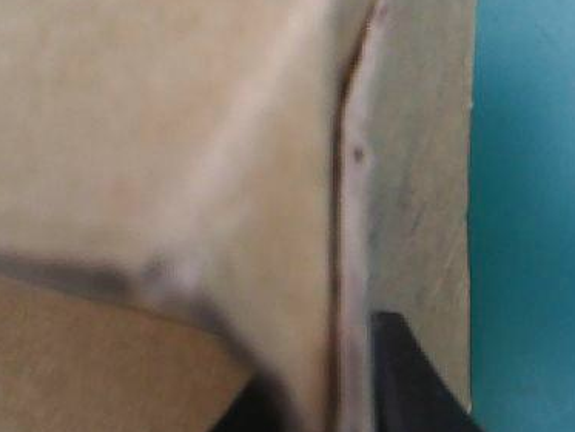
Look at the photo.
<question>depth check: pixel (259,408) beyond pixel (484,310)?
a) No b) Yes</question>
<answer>a) No</answer>
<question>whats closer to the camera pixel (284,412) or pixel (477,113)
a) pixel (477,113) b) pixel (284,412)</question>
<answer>b) pixel (284,412)</answer>
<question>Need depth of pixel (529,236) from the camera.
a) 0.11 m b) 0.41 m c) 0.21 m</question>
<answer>c) 0.21 m</answer>
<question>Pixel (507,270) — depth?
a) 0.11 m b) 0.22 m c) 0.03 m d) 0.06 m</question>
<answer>b) 0.22 m</answer>
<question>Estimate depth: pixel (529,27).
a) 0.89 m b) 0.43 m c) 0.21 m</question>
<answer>c) 0.21 m</answer>
